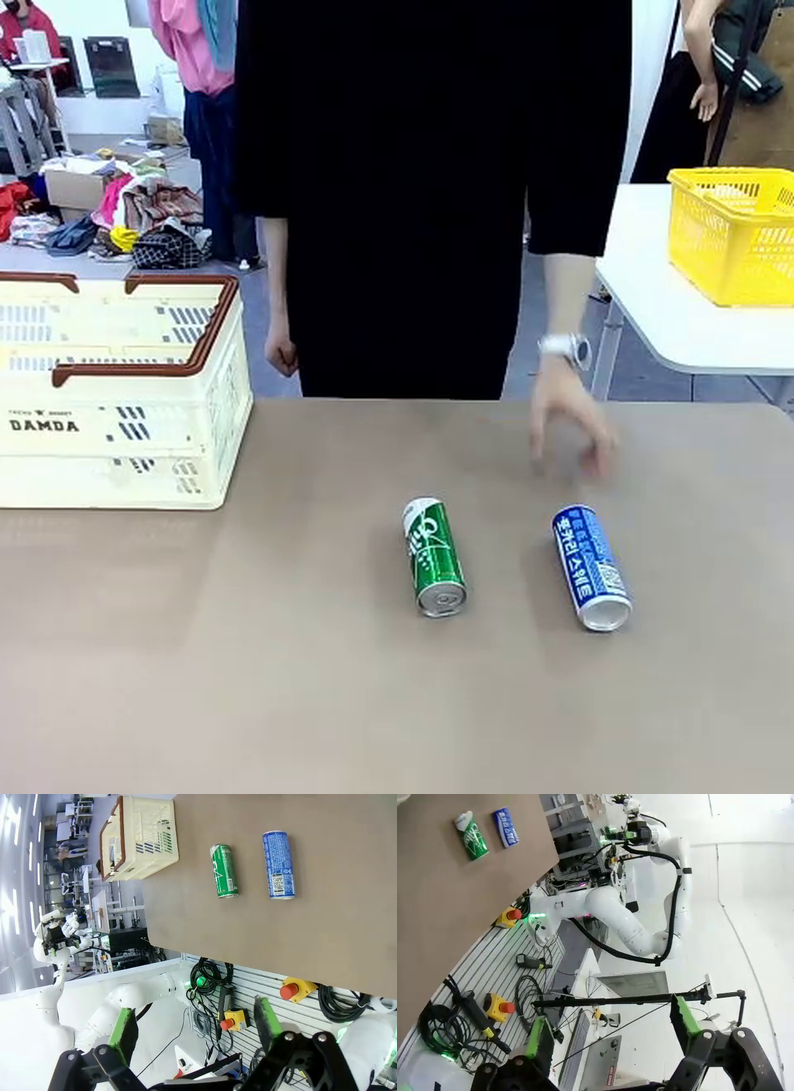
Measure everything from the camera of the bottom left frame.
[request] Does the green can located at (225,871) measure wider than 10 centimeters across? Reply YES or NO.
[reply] NO
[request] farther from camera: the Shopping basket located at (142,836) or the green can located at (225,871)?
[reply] I think the Shopping basket.
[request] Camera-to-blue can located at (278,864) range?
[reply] The blue can located at (278,864) sits about 39 centimeters away.
